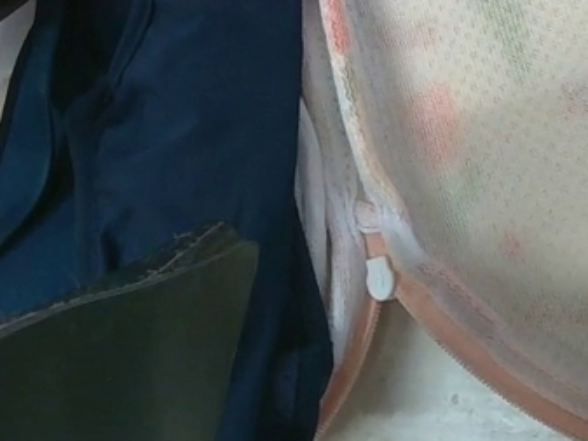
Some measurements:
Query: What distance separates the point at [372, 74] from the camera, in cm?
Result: Around 18.3 centimeters
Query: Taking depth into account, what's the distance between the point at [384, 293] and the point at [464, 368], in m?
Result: Around 0.025 meters
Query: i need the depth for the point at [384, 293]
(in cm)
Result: Around 17.7 centimeters
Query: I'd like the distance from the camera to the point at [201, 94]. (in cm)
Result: Around 19.4 centimeters
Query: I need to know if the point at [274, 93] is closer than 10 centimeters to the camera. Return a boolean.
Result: False
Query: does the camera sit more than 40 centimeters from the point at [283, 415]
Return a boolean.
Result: False
